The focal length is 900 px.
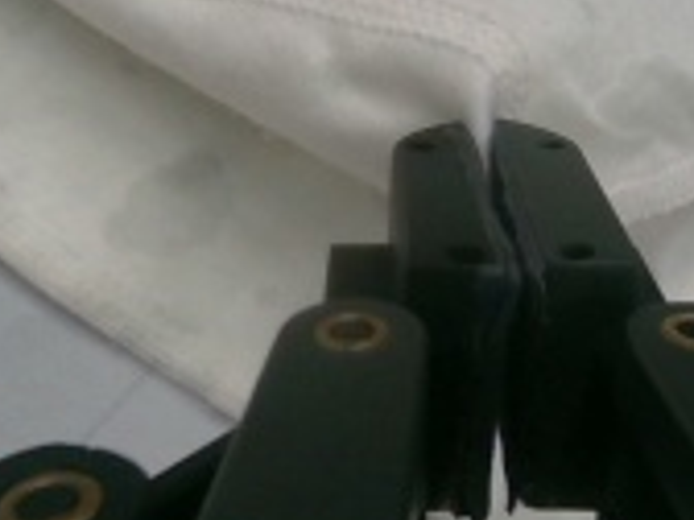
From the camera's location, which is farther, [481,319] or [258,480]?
[481,319]

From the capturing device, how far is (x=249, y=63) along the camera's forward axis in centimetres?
11.7

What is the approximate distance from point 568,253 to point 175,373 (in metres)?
0.062

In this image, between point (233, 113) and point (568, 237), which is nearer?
point (568, 237)

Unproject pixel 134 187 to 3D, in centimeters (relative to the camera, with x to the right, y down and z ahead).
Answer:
(-3.1, -1.1, 13.5)

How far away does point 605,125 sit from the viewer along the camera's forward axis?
0.410 feet

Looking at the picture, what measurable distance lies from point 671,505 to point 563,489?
0.015 meters

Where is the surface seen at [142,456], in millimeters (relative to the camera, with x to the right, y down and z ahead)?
(-27, 26, 120)

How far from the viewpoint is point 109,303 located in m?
0.127

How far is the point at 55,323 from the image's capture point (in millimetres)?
124

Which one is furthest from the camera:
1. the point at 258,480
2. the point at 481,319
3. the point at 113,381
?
the point at 113,381

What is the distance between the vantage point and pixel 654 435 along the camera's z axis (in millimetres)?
70

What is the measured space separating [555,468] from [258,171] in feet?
0.240

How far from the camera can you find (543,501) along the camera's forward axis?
8.6 cm

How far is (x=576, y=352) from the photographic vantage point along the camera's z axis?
0.270 ft

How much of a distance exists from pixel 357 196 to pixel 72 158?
42mm

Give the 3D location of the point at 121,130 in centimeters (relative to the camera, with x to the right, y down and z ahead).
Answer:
(-3.4, -2.0, 13.9)

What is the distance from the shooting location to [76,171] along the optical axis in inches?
5.27

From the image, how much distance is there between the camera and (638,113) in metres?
0.127

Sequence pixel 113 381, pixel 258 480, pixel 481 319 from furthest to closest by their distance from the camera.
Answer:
1. pixel 113 381
2. pixel 481 319
3. pixel 258 480

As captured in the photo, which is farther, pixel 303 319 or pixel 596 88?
pixel 596 88

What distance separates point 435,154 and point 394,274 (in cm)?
2.1
